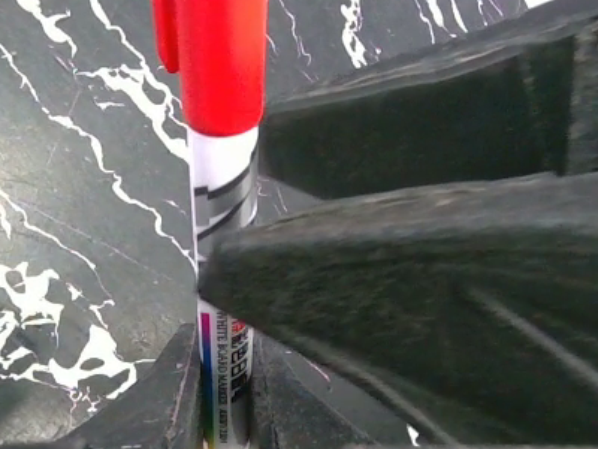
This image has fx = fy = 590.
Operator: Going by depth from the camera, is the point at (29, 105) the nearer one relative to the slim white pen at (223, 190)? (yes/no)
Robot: no
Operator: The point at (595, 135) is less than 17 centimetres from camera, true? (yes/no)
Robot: yes
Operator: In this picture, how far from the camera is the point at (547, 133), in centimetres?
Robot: Roughly 11 centimetres.
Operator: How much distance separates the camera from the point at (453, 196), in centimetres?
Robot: Depth: 7 centimetres.
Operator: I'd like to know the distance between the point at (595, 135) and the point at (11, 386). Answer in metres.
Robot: Looks like 0.19 metres.
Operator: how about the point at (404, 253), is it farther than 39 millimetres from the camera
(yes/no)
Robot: yes
